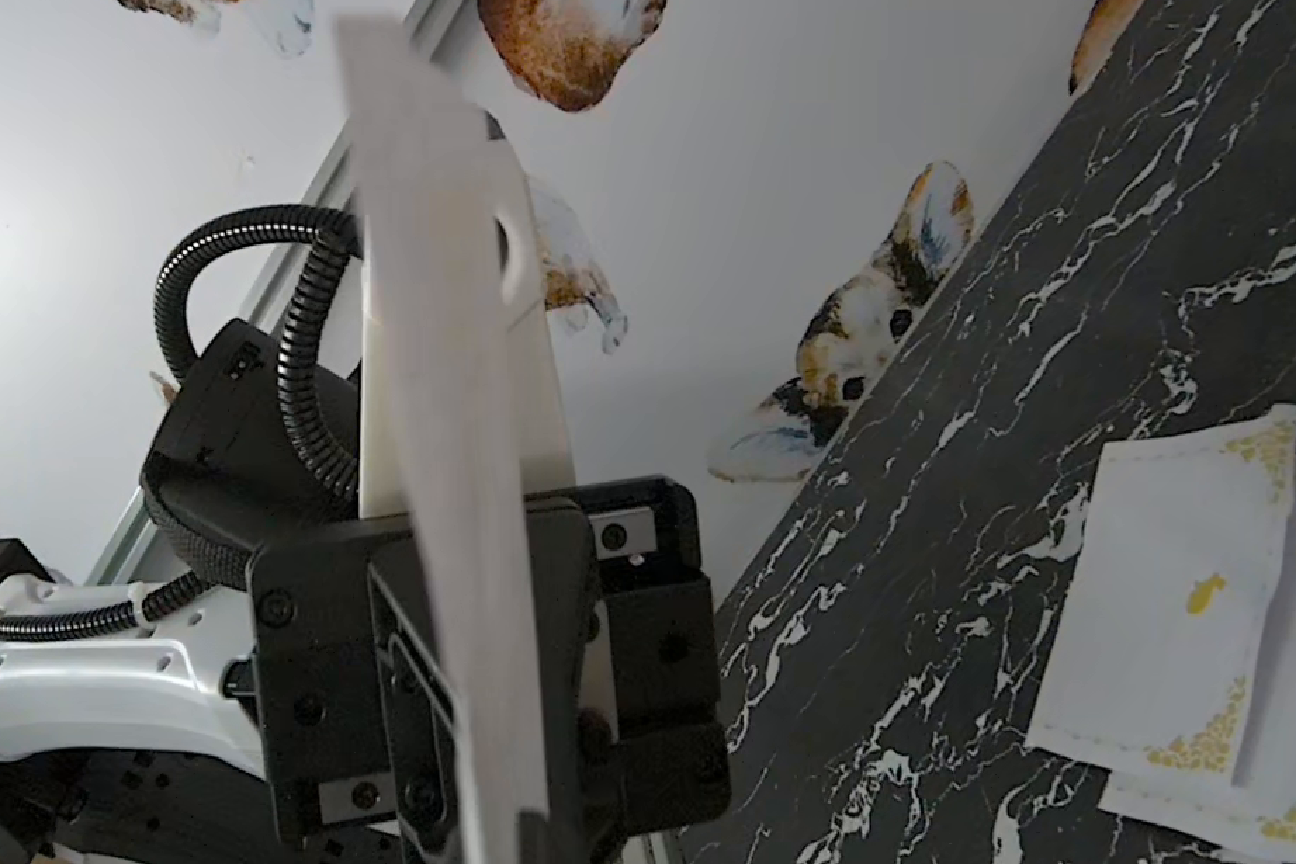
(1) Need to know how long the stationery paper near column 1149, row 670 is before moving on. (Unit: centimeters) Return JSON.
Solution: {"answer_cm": 14.1}
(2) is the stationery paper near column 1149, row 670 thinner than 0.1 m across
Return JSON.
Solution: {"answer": true}
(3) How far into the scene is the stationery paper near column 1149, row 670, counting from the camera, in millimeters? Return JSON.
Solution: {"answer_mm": 373}
